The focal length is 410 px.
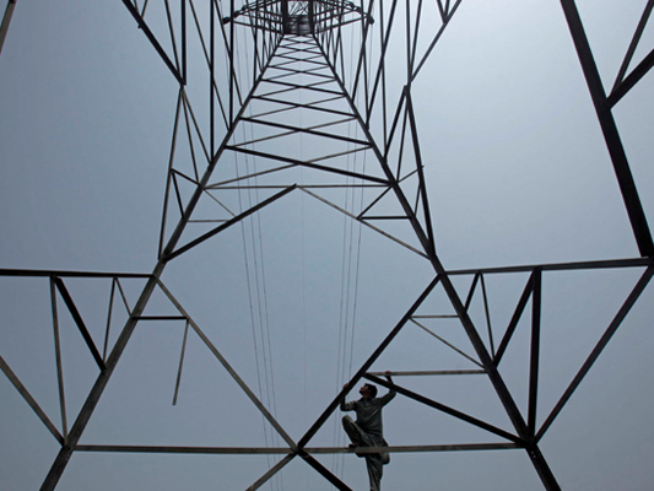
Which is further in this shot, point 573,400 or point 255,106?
point 255,106

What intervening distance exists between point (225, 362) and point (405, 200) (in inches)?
181

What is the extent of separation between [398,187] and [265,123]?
437cm

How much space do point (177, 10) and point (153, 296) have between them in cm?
1206

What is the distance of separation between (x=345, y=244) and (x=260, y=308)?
447cm

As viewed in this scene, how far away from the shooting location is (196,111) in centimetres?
1670

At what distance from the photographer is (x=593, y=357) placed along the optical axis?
515 cm

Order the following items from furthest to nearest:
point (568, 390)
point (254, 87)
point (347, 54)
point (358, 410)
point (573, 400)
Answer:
point (347, 54), point (573, 400), point (254, 87), point (358, 410), point (568, 390)

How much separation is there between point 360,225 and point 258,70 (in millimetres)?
6997

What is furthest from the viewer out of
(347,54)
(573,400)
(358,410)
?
(347,54)

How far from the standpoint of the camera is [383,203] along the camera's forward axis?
17567 millimetres

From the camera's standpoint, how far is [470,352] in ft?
61.9

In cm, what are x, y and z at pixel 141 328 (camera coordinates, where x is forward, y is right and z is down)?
(1395, -655, 292)

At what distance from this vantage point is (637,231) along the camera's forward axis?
4.37 metres

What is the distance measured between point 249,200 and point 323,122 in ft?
21.4

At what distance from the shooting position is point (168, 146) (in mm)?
14372

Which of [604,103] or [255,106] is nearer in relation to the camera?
[604,103]

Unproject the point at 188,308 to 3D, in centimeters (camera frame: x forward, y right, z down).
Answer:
(1549, -540, 245)

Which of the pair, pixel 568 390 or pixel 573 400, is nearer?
pixel 568 390

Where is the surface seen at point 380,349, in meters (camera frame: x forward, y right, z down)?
(6.59, 0.84, 1.65)

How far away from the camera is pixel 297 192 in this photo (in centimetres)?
1828

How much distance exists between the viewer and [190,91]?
15320mm

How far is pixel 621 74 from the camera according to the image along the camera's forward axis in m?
4.06
